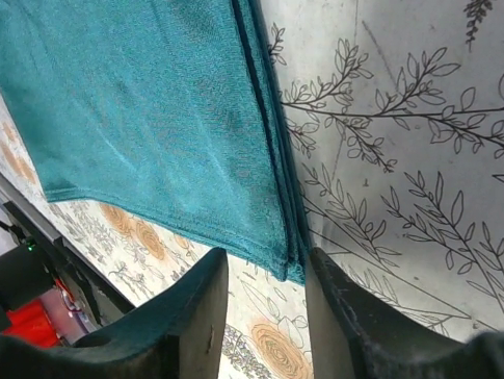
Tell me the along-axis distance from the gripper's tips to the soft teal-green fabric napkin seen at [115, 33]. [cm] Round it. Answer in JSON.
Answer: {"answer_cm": 8}
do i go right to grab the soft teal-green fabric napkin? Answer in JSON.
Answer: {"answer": false}
